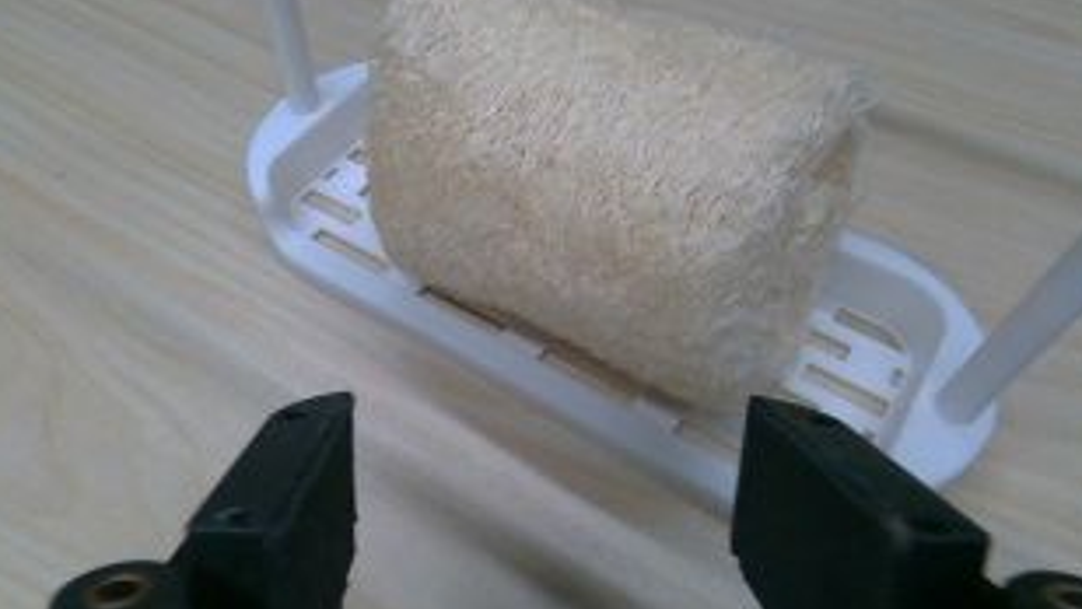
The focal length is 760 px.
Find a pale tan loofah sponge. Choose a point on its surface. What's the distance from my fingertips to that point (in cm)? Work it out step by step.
Where the fingertips would meet: pixel (531, 436), depth ≈ 11.2 cm
Pale tan loofah sponge: pixel (614, 145), depth ≈ 11.0 cm
Ahead = object depth − fingertip depth = 11.0 − 11.2 = -0.2 cm
Right of the fingertips ≈ 1.2 cm
Down from the fingertips ≈ -4.2 cm
Total distance = √(ahead² + right² + down²) = √((-0.2)² + 1.2² + (-4.2)²) = 4.4 cm
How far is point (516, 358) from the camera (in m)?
0.156
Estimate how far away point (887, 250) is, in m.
0.156
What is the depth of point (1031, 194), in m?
0.184
